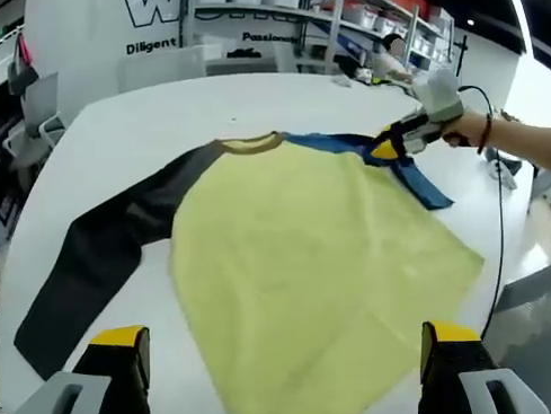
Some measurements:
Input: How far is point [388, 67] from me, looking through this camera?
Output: Estimated at 1985 mm.
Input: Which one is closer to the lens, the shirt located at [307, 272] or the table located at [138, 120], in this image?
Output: the shirt
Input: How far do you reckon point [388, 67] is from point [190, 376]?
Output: Roughly 2737 mm in a straight line.
